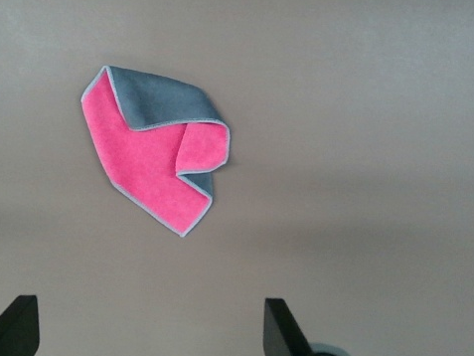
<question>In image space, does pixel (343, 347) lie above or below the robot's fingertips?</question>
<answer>In the picture, pixel (343, 347) is below the robot's fingertips.</answer>
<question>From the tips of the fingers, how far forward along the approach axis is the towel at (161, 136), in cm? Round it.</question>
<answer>That'd be 40cm.</answer>
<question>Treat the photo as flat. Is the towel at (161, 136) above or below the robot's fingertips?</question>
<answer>The towel at (161, 136) appears above the robot's fingertips in the photo.</answer>
